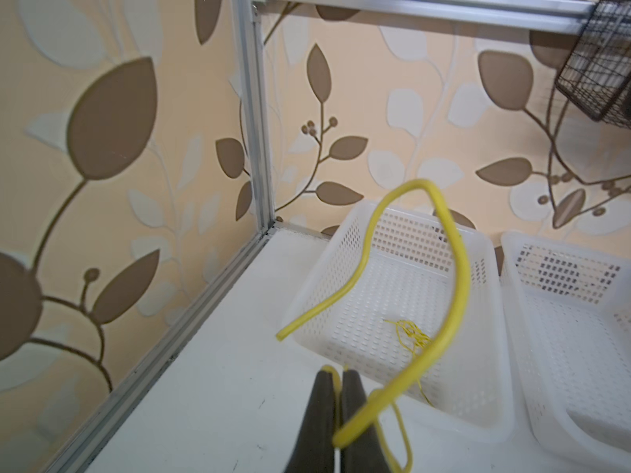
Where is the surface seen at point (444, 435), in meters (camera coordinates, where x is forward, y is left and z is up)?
(0.322, -0.165, -0.237)

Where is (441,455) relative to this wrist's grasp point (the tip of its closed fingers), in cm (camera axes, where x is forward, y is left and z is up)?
(21.3, -14.6, -19.8)

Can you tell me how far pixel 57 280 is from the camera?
1.011ft

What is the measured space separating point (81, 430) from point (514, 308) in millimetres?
630

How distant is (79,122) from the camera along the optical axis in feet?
0.95

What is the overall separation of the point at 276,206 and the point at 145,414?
43.8 centimetres

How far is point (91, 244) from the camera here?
33.1 cm

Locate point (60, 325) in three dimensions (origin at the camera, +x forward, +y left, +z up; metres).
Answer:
(0.322, 0.285, -0.093)

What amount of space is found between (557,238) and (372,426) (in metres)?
0.59

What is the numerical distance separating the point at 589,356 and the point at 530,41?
0.47 metres

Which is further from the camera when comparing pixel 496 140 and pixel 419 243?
pixel 419 243

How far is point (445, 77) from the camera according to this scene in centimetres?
39.8

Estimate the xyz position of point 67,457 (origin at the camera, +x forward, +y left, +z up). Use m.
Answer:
(0.346, 0.298, -0.250)

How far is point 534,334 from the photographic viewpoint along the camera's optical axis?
0.31m

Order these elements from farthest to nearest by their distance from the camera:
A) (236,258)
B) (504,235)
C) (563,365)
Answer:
1. (236,258)
2. (504,235)
3. (563,365)

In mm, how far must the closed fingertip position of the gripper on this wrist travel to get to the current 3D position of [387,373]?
326

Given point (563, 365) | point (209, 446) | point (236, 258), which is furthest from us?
point (236, 258)

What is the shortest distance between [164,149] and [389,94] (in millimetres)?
360

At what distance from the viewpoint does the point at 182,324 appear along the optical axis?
0.48 m

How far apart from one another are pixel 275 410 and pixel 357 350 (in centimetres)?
13.6

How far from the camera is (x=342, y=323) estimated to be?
0.44m

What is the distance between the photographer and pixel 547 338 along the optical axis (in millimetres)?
418

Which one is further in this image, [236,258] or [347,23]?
[236,258]

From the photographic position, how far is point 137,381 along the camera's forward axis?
0.41 m

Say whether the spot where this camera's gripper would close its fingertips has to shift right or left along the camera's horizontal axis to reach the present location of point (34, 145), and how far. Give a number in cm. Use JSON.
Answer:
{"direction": "left", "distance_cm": 26.2}

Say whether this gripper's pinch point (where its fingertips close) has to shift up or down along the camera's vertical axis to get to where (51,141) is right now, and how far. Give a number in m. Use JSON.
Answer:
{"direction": "up", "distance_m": 0.136}

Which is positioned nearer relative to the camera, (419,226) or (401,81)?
(401,81)
